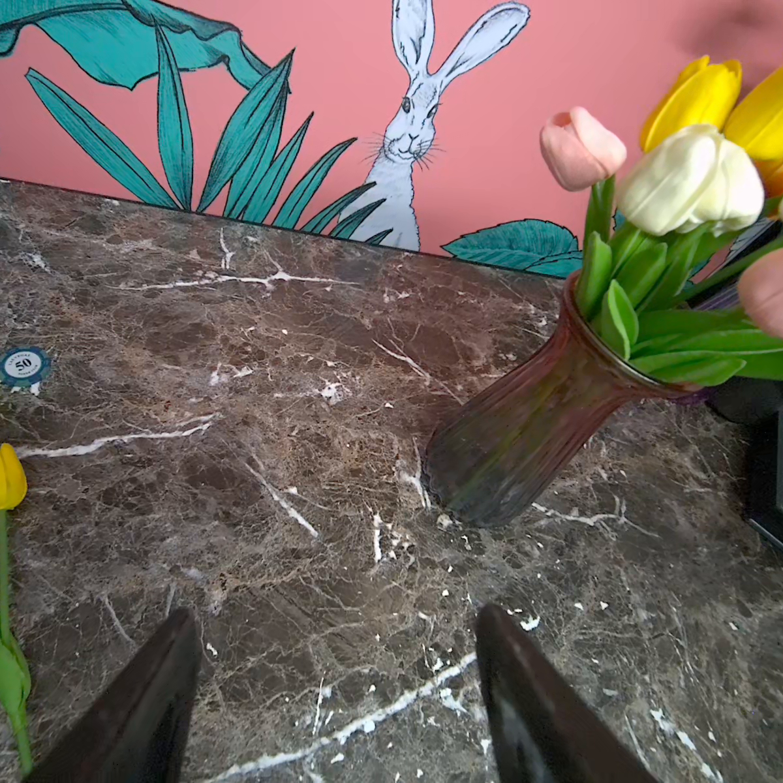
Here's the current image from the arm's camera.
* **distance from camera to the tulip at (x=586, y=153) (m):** 0.24
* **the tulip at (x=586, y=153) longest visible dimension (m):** 0.04
